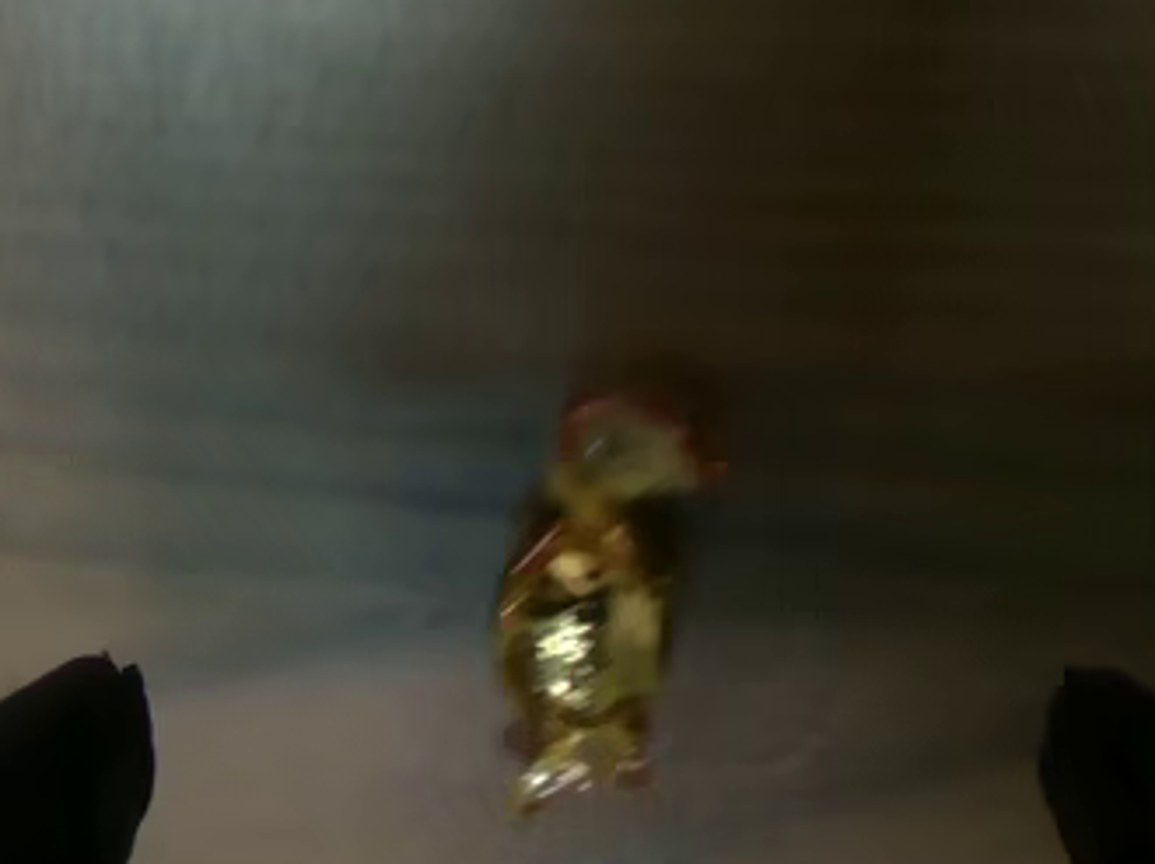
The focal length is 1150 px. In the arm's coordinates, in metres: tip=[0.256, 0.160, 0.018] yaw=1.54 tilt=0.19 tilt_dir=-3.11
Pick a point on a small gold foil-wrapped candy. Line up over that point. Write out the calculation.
Small gold foil-wrapped candy: at (589, 596)
Spot straight below the gripper: (619, 520)
Error right in the picture ≈ -0.003 m
Error up in the picture ≈ -0.008 m
Picture right, in the arm's axes = (cos(yaw), sin(yaw)) = (cos(1.54), sin(1.54)) = (0.031, 1.000)
Picture up, in the arm's axes = (-sin(yaw), cos(yaw)) = (-1.000, 0.031)
Move = error right × picture right + error up × picture up = -0.003 × (0.031, 1.000) + (-0.008) × (-1.000, 0.031) = (0.008, -0.003) m
Goal = tip + move = (0.256, 0.160) + (0.008, -0.003) = (0.264, 0.157) m
Distance to move = √(0.008² + (-0.003)²) = 0.009 m
Already lined up (within 0.02 m)? 0.009 < 0.02, so yes
